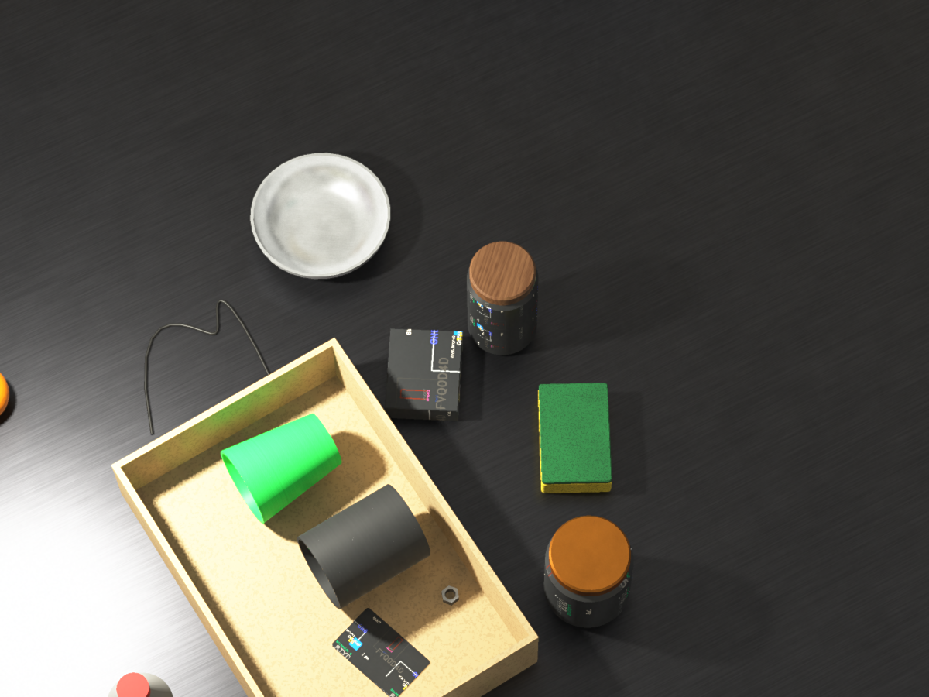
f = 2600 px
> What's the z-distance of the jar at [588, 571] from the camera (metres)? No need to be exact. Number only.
2.5
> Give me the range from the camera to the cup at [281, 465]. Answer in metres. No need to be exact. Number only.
2.6
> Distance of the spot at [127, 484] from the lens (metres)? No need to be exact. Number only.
2.6
